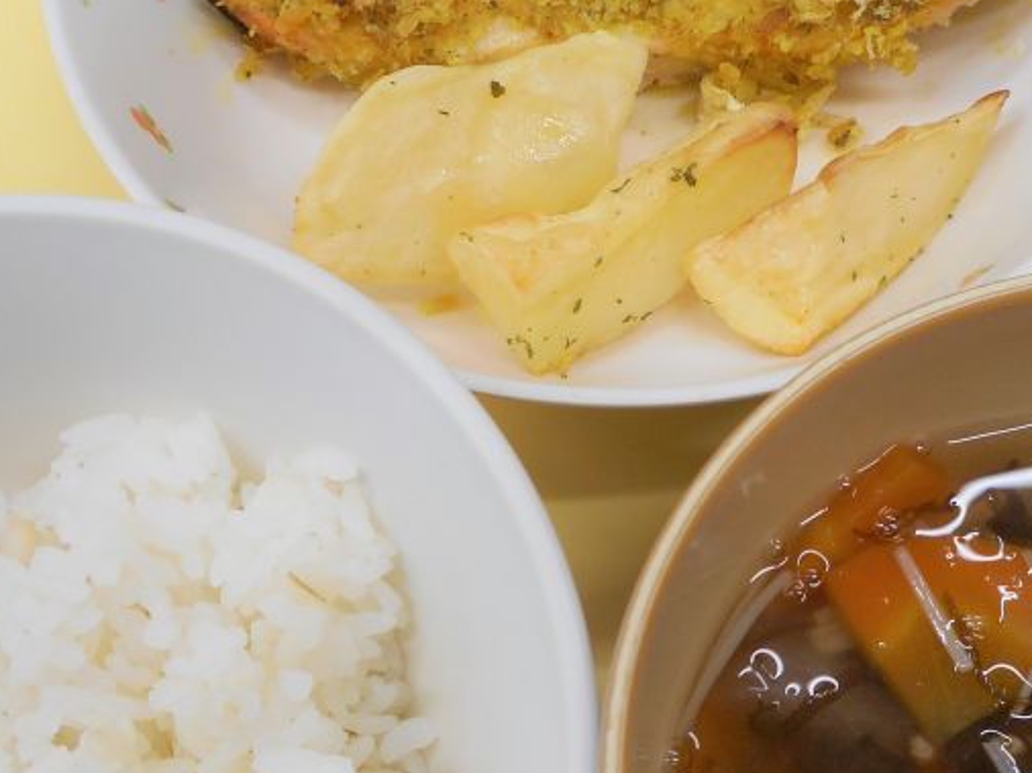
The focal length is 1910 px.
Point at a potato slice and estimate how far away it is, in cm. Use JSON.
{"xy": [463, 156], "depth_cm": 24.3}
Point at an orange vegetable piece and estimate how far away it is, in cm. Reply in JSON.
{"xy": [965, 623], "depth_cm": 20.0}
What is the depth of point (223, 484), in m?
0.203
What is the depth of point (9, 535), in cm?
20.4
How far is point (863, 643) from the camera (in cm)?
19.9
